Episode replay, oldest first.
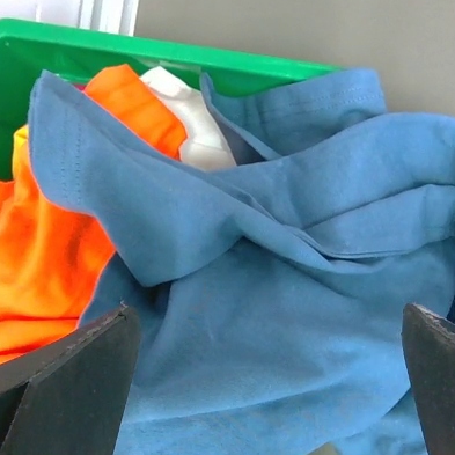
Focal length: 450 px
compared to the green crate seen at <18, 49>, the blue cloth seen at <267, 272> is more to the right in this shot.
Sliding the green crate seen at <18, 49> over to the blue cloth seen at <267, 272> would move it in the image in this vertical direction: down.
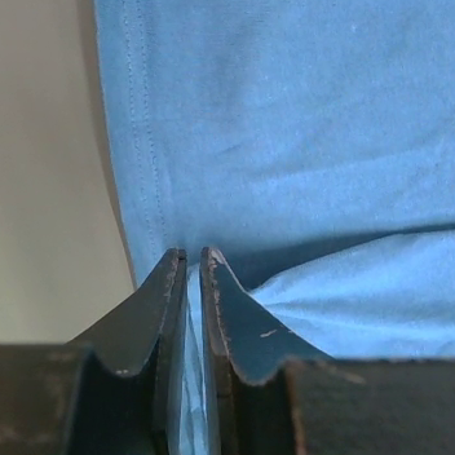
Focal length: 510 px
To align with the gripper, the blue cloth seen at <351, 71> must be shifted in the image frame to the left.
